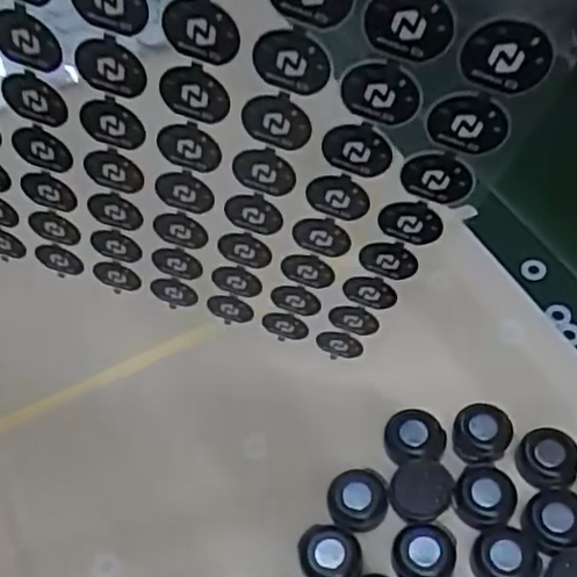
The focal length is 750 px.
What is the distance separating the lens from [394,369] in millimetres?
410

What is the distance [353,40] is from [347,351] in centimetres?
19.0

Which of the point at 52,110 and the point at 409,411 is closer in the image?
the point at 52,110

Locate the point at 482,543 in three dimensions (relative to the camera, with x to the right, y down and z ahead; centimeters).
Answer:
(8.9, 11.8, 33.6)

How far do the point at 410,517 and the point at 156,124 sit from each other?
8.39 inches

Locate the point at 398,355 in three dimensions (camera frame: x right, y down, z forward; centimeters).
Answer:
(6.2, 3.8, 41.4)

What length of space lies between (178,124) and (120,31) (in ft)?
0.13

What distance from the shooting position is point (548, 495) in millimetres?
348

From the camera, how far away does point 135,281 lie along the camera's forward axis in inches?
14.59

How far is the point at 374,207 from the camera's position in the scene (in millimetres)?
280

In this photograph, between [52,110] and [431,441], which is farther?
[431,441]

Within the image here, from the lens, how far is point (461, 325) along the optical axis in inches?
16.72

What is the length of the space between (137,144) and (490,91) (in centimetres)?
13.2

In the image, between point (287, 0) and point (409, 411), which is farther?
point (409, 411)

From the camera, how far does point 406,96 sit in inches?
9.20

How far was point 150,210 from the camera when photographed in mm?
318

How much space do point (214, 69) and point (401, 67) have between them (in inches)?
2.38

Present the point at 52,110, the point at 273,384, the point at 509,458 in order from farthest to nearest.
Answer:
the point at 273,384 > the point at 509,458 > the point at 52,110

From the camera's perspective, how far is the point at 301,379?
0.40m

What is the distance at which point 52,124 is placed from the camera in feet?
0.94

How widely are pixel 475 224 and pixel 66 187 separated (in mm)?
262

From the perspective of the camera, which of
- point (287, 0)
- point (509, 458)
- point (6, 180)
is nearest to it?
point (287, 0)

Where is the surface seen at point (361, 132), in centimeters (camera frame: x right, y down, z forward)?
(2.4, -5.1, 25.2)
